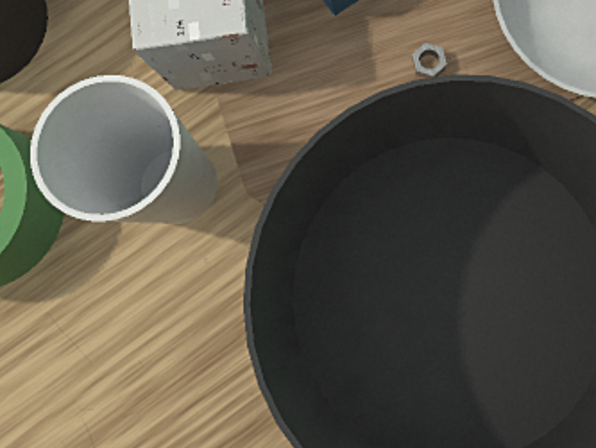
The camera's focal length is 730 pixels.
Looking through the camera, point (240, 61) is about 43.0 cm away.
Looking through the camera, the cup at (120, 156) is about 43.4 cm away.
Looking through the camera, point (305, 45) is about 46.3 cm away.
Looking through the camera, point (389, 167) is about 44.3 cm away.
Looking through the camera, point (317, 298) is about 44.1 cm away.
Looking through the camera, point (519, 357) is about 42.2 cm away.
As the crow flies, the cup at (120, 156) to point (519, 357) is 25.6 cm.
